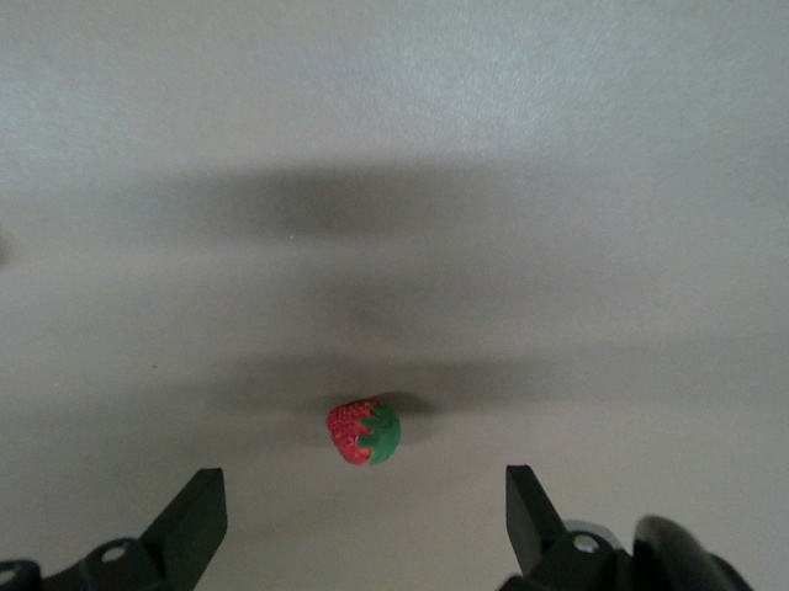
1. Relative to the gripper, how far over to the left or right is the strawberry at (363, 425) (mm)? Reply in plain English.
My estimate is 5 mm to the left.
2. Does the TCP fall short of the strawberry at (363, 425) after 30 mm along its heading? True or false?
true
